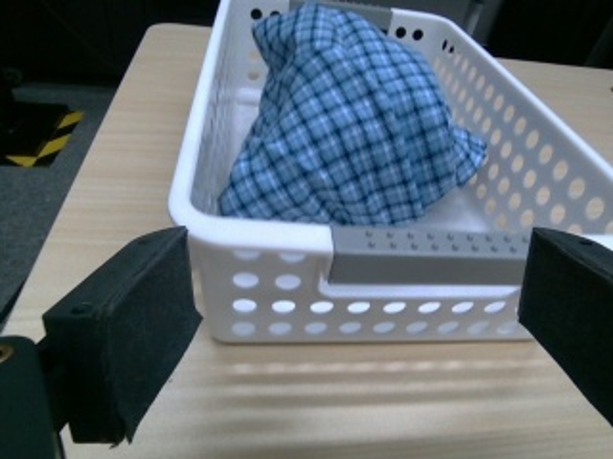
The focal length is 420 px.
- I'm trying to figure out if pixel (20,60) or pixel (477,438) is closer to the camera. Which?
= pixel (477,438)
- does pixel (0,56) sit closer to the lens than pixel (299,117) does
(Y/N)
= N
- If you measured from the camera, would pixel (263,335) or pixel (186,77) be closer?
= pixel (263,335)
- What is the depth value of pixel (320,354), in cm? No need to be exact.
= 18
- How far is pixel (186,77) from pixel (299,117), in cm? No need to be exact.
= 21
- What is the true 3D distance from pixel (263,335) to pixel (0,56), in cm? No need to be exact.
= 183
